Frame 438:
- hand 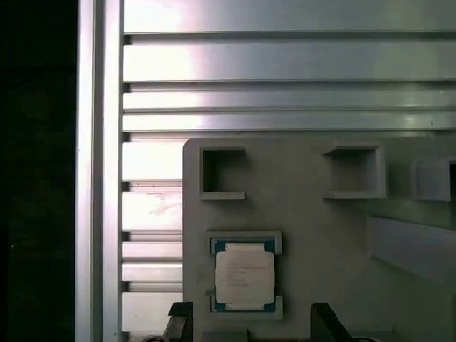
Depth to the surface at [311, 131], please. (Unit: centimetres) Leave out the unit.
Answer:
27.8
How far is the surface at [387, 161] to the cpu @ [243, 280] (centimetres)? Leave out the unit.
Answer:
14.4
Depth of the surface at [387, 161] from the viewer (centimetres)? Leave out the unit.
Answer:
26.9
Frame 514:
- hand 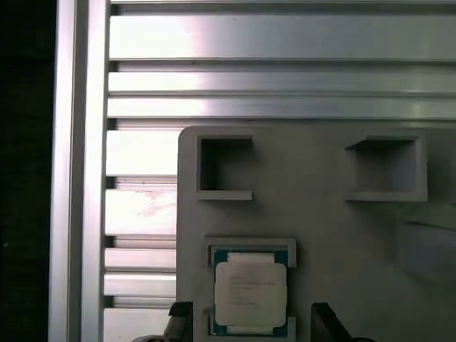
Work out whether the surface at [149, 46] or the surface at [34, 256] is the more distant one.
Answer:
surface at [34, 256]
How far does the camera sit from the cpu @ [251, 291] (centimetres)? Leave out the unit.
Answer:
20.6
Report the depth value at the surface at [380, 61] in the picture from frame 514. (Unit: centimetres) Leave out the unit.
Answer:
23.4
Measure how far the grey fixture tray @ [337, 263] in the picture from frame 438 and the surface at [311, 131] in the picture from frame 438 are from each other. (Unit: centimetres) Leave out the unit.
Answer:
10.5
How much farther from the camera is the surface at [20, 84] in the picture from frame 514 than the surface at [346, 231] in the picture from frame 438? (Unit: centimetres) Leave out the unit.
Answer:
84.4
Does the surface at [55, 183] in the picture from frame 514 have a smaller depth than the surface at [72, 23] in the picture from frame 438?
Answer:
yes
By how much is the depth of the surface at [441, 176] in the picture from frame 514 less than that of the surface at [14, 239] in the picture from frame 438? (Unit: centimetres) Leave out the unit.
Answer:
90.2
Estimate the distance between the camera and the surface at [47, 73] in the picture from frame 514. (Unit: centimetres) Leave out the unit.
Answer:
110.7
